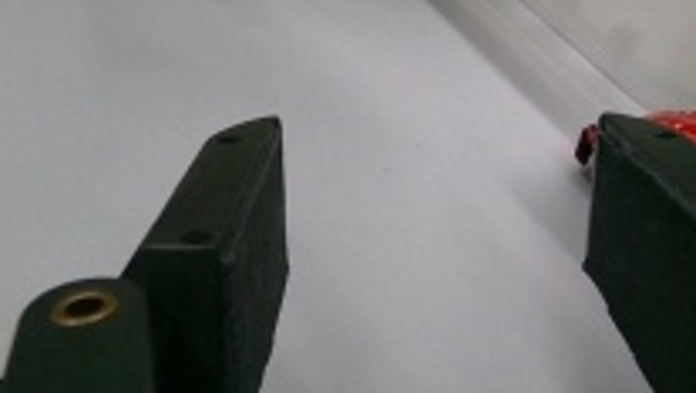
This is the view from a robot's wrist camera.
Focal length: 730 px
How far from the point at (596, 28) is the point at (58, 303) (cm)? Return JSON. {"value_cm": 20}
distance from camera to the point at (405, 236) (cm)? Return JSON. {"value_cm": 18}
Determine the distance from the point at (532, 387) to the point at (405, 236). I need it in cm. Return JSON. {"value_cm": 5}
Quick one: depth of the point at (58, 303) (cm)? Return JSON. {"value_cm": 7}
